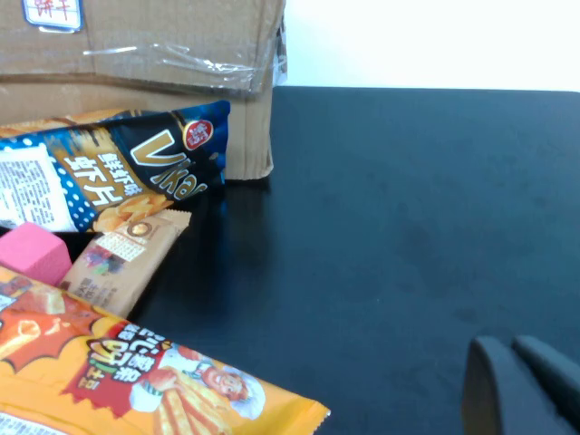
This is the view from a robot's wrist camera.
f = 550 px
Now determine: the point at (421, 29) or the point at (204, 99), which is farther from the camera?

point at (421, 29)

How much distance separates the camera from the point at (439, 196)? In cm, please. Roughly is fine.

52

Check whether the point at (58, 268) lies at a greater depth than the point at (485, 200). Answer yes or no.

No

I'd like the distance from the camera to the point at (51, 123). In cm, please. Roughly is fine.

42

Range to the point at (529, 69)? In cm, please. Roughly is fine.

69

